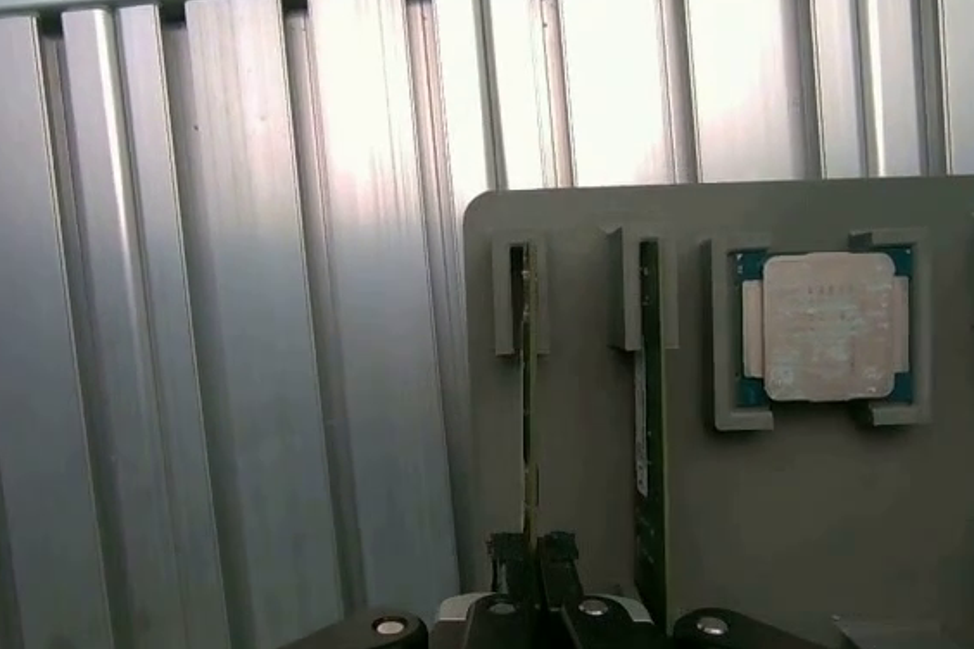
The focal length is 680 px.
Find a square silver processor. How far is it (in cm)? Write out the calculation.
Location: (831, 308)
Opposite edges: (829, 252), (829, 401)
Size in pixels = 401 - 252 = 149 px
Actual size ≈ 4.3 cm
Depth = focal length · actual size / size in pixels = 680 · 4.3 / 149 = 19.6 cm
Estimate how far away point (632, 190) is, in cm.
20.8
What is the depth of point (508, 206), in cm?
21.0
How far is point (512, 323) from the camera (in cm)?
19.1
